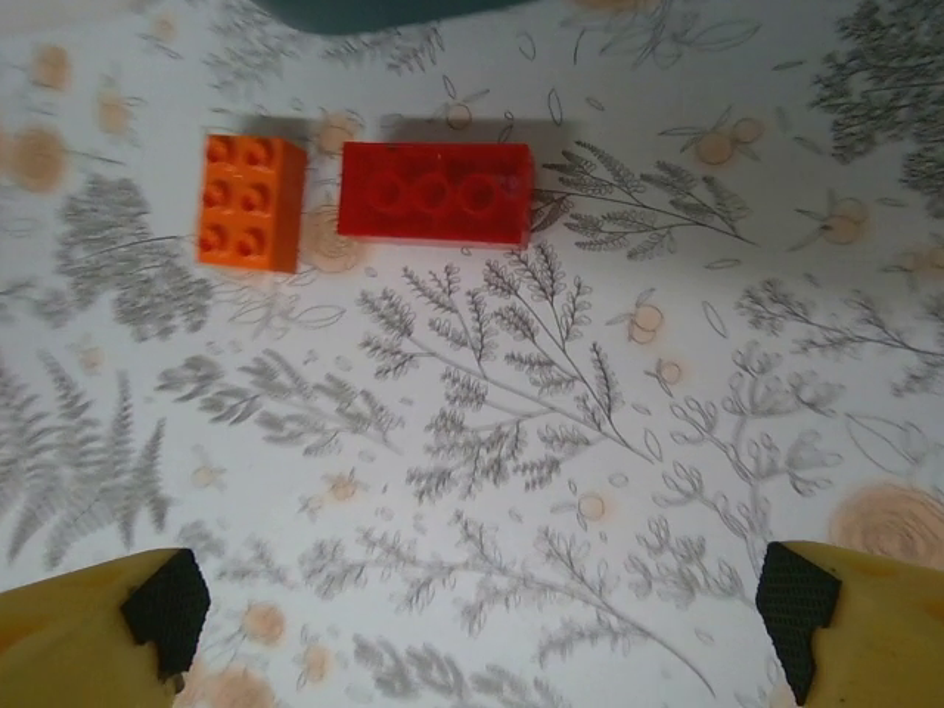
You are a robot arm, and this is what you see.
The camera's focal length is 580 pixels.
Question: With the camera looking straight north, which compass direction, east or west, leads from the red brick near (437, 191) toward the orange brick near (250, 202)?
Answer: west

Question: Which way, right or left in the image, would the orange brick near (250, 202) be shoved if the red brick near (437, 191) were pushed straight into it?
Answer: left

